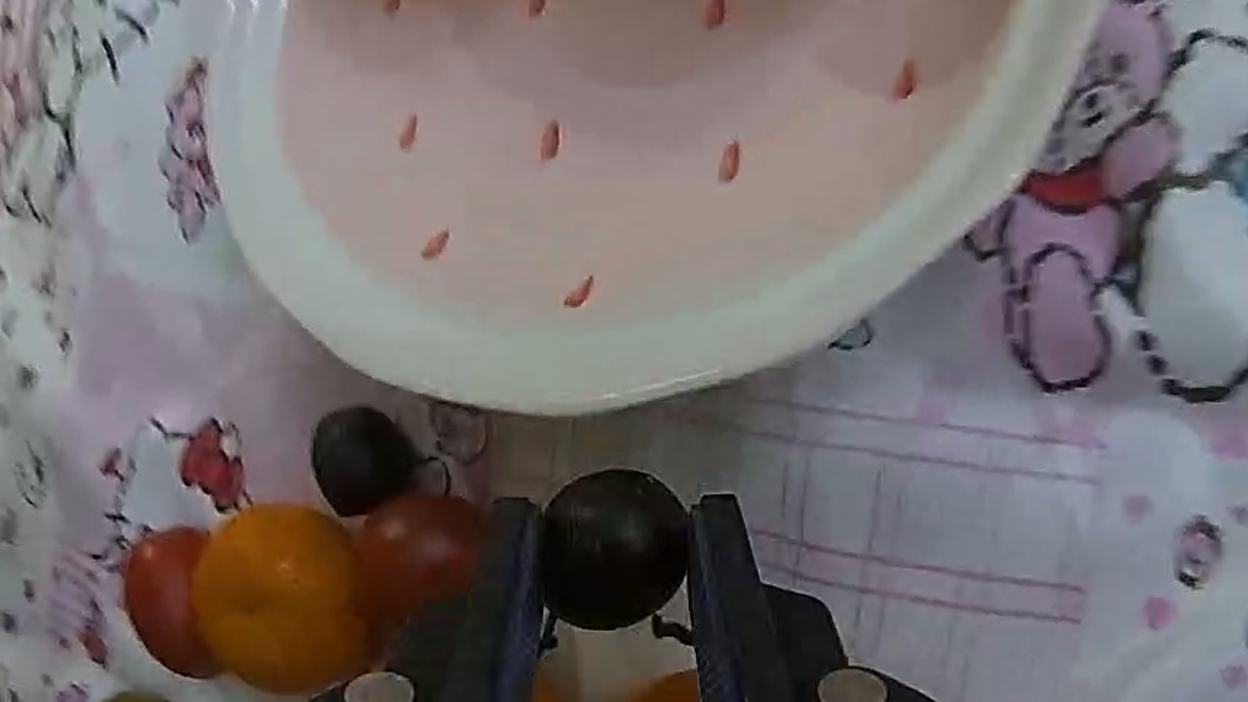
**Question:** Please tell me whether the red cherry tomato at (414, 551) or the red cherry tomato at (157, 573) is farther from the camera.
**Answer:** red cherry tomato at (157, 573)

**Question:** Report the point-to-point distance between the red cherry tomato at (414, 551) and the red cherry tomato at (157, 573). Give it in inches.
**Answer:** 3.1

